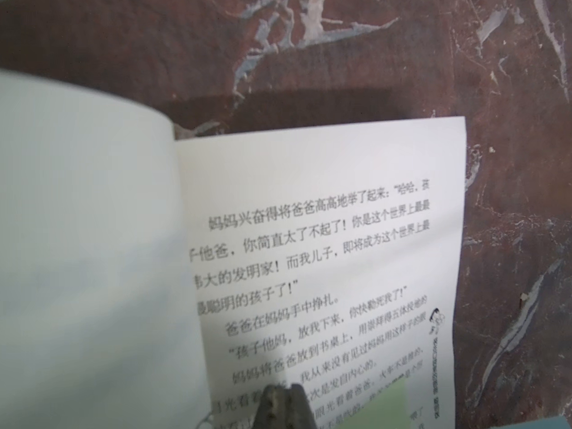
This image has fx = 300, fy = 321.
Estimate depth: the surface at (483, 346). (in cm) Approximately 19.2 centimetres.
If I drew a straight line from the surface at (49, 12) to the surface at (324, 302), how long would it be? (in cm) About 11.6 centimetres apart.
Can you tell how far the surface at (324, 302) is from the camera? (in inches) Roughly 4.1 inches.
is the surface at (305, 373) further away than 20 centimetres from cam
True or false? false
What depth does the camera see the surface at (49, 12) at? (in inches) The depth is 3.4 inches.
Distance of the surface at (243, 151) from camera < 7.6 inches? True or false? true
